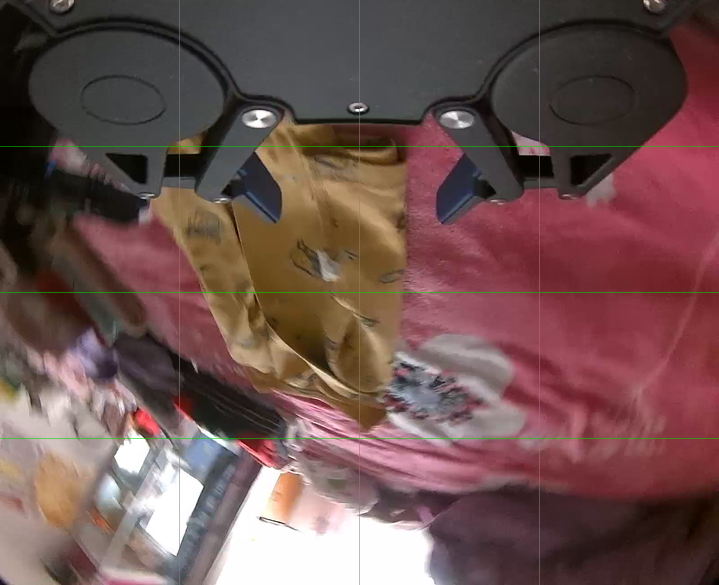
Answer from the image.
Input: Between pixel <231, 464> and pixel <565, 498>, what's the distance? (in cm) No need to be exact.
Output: 216 cm
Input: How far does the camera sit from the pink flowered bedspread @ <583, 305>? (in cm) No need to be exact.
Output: 18 cm
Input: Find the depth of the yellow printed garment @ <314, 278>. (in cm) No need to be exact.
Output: 26 cm
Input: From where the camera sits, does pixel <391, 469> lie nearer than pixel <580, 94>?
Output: No
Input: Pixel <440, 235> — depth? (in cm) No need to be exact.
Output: 19 cm
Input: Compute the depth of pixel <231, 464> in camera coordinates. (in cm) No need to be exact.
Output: 200 cm
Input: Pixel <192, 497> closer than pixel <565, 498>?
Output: No
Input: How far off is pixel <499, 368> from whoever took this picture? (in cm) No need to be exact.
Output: 25 cm
